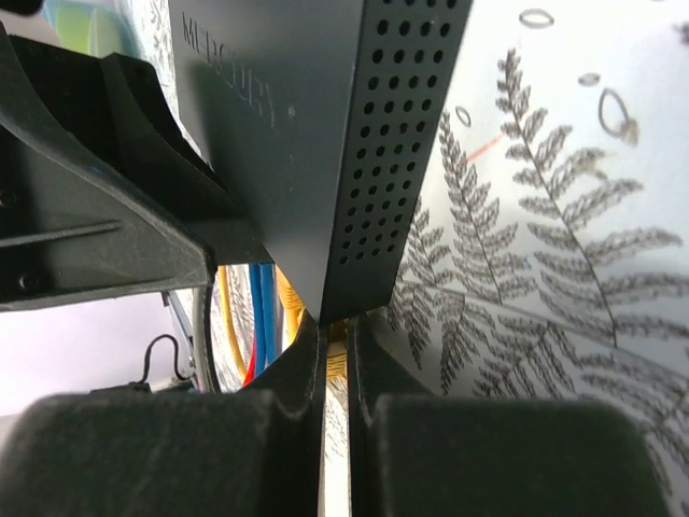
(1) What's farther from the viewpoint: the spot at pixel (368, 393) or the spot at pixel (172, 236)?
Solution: The spot at pixel (172, 236)
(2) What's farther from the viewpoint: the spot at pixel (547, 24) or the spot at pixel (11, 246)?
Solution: The spot at pixel (11, 246)
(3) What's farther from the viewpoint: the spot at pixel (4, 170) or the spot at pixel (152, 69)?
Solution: The spot at pixel (152, 69)
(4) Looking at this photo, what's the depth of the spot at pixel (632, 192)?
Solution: Approximately 0.066 m
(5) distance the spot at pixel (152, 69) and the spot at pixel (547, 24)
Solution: Approximately 0.193 m
